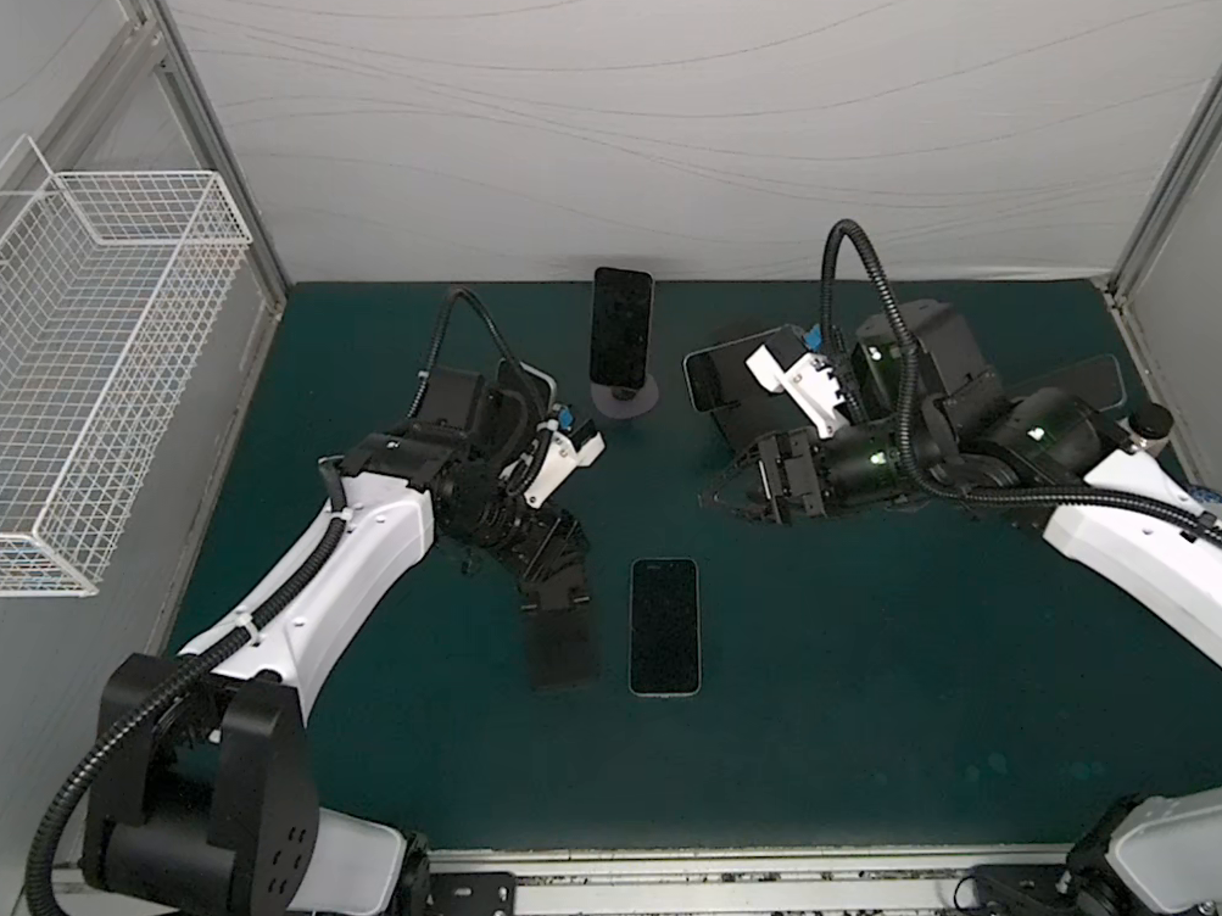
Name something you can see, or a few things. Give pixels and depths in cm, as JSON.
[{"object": "front phone black landscape", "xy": [670, 638], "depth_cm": 90.0}, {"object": "white wire basket", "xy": [10, 423], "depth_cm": 69.9}, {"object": "back upright black phone", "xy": [620, 319], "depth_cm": 105.5}]
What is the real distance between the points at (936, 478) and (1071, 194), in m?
0.779
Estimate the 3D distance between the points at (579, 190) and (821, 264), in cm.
57.6
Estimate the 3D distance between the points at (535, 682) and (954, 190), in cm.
80.3
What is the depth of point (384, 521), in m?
0.562
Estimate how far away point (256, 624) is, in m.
0.463
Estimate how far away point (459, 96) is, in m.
1.053
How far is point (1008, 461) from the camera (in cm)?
52.1
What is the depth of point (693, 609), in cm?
92.8
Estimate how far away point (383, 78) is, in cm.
103.0
